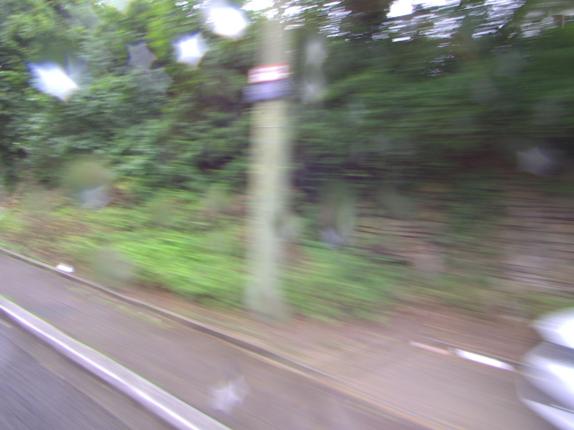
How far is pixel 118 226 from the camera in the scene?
23.3 feet

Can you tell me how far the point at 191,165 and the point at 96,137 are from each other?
384cm

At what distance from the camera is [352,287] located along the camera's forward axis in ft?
15.5

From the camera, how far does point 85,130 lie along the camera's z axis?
10.1m

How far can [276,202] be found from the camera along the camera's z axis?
4.35m

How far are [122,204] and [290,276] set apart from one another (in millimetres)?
5271

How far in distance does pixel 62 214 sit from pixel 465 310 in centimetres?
874

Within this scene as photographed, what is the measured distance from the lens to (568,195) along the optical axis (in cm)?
498

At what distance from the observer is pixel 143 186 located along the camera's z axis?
8.20m

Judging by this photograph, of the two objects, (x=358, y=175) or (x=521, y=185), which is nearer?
(x=521, y=185)

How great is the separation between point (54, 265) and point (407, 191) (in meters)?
6.37

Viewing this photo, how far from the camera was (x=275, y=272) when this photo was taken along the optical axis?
14.2 ft

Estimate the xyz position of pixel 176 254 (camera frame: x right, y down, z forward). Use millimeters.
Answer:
(-1754, 611, 5700)

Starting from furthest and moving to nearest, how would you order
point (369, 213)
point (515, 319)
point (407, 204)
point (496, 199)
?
1. point (369, 213)
2. point (407, 204)
3. point (496, 199)
4. point (515, 319)

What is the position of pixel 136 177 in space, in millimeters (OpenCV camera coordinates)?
(-3321, -786, 8016)

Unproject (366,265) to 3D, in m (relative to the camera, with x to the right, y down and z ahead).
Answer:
(1.30, 0.79, 5.69)

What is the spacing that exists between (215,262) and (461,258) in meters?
3.94

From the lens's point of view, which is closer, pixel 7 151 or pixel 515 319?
pixel 515 319

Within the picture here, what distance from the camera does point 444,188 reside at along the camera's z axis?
227 inches

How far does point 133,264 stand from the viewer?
536cm

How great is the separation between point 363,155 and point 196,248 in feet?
10.9

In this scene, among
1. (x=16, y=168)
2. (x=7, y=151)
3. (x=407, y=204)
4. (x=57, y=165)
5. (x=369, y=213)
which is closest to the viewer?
(x=407, y=204)

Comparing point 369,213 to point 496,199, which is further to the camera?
point 369,213
